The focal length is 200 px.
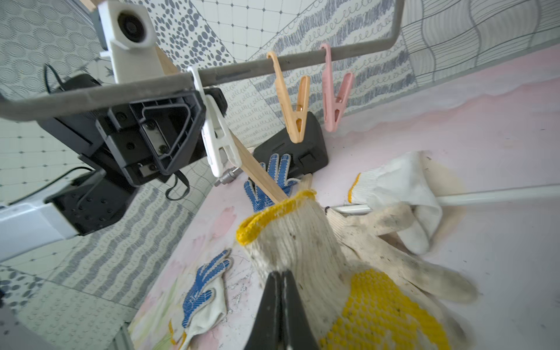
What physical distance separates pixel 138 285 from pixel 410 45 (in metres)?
1.04

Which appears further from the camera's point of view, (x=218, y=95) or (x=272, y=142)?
(x=272, y=142)

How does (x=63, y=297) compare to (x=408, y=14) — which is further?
(x=63, y=297)

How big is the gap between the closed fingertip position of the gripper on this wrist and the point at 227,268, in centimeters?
43.7

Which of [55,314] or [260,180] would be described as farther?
[55,314]

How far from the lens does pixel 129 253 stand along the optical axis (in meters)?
0.69

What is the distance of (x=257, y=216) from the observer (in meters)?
0.10

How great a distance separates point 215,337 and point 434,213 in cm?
44.3

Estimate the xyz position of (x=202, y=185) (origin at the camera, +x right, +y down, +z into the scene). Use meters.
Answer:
(-0.349, 0.060, 0.911)

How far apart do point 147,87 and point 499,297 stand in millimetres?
367

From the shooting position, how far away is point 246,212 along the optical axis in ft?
1.94

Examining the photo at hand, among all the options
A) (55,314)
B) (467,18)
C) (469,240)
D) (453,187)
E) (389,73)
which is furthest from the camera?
(55,314)

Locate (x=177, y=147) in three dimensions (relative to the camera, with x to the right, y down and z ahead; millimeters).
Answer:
(-86, -19, 170)

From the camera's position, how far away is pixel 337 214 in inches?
13.49

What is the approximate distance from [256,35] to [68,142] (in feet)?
1.55

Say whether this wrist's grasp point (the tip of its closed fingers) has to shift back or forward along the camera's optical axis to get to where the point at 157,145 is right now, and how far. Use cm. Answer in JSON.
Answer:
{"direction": "forward", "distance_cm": 8.0}

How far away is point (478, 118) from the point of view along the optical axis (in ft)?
1.05

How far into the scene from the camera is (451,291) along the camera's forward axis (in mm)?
219

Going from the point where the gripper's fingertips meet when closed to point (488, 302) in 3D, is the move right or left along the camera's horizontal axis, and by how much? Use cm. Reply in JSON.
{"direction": "right", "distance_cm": 21.8}

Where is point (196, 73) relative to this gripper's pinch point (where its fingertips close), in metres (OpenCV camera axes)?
(-0.059, -0.116, 0.046)

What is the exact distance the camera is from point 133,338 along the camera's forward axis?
575 millimetres

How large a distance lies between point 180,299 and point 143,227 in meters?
0.33

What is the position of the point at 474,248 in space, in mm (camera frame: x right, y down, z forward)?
(235, 86, 232)

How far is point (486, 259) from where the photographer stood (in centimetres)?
22.1

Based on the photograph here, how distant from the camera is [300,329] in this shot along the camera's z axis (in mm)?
62

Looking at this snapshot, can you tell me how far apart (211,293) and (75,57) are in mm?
837

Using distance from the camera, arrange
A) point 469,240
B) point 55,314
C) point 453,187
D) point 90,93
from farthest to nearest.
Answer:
point 55,314 > point 453,187 > point 469,240 > point 90,93
